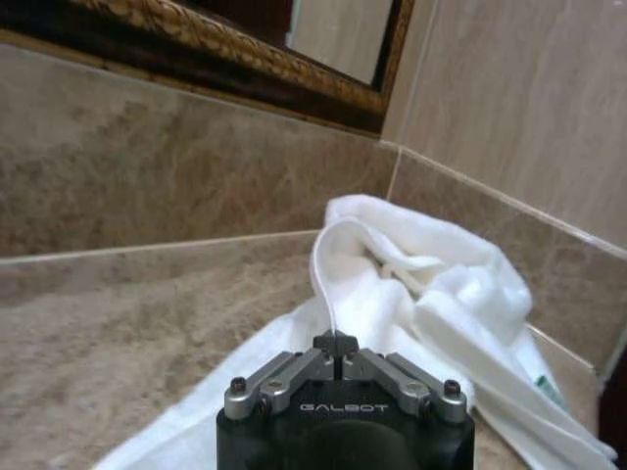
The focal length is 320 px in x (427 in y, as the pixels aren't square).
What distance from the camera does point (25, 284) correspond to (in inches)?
9.32

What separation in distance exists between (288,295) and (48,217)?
8.29 inches

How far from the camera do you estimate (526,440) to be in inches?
9.18

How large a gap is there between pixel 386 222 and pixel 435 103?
0.261 meters

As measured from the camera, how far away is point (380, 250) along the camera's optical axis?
1.002 ft

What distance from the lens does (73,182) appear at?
0.260 metres

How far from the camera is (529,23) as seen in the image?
43.6 centimetres

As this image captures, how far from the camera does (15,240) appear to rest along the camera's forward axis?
247mm

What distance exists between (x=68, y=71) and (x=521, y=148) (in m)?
0.517

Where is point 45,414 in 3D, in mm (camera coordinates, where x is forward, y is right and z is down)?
(176, -151, 73)

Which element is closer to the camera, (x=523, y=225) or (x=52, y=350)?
(x=52, y=350)

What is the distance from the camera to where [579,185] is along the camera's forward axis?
404 millimetres

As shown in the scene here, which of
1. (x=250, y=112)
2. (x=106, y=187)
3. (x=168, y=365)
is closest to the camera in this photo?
(x=168, y=365)

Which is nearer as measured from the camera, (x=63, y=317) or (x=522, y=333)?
(x=63, y=317)

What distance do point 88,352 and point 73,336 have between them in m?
0.017

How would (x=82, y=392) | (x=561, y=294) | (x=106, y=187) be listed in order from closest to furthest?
(x=82, y=392) < (x=106, y=187) < (x=561, y=294)

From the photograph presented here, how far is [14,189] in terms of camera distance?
0.235 m

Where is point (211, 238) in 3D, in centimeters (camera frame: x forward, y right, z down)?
(36.0, -12.0, -0.1)

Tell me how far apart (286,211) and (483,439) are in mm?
283

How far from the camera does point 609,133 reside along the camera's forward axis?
0.386 metres

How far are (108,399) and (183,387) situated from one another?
4.3cm

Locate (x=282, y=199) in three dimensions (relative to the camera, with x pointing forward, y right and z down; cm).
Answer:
(41.2, -4.5, -3.9)

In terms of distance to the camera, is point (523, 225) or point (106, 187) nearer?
point (106, 187)
